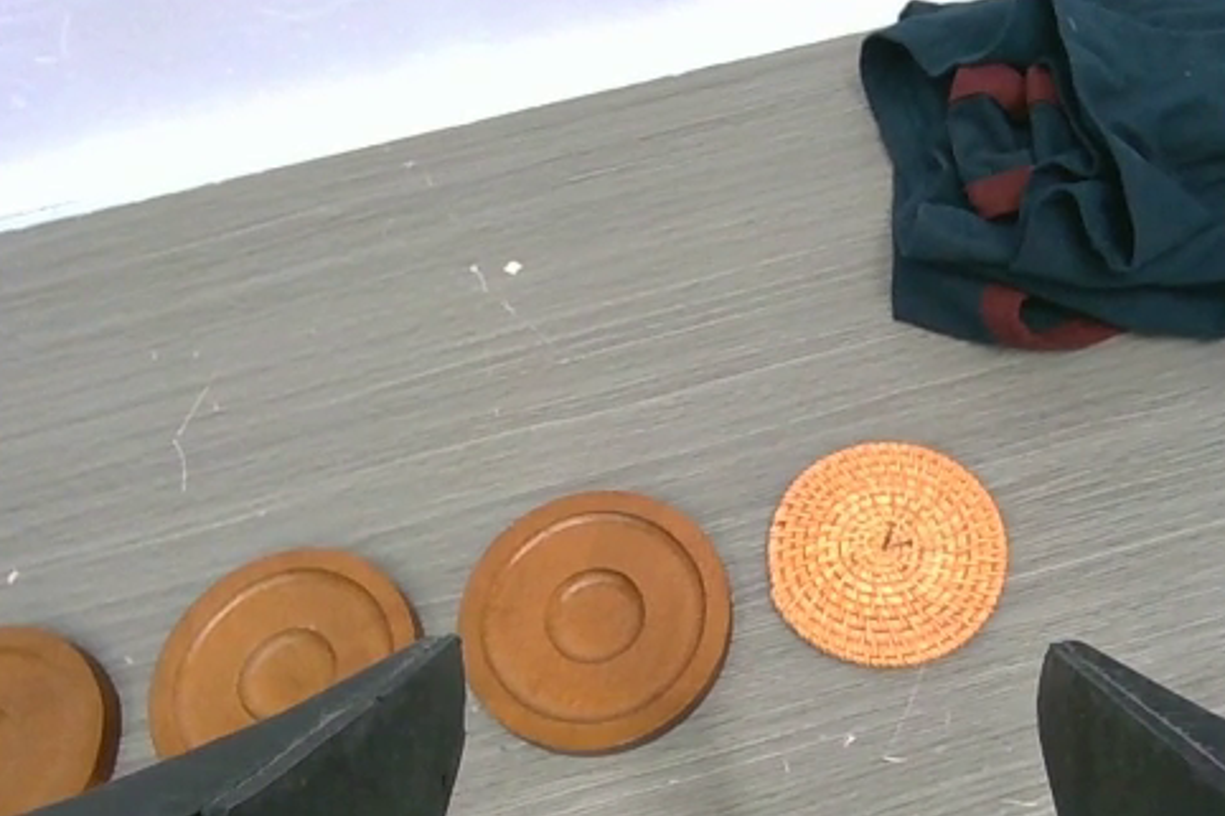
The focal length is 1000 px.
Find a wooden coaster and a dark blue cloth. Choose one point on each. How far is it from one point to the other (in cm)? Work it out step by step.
Wooden coaster: at (598, 606), depth ≈ 40.0 cm
Dark blue cloth: at (1116, 156), depth ≈ 39.3 cm
Difference in the image plane ≈ 27.2 cm
Depth difference = 40.0 − 39.3 = 0.7 cm
Distance = √(difference in the image plane² + depth difference²) = √(27.2² + 0.7²) = 27.2 cm
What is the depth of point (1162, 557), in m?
0.400
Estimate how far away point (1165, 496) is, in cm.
41.1
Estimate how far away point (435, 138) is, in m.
0.530
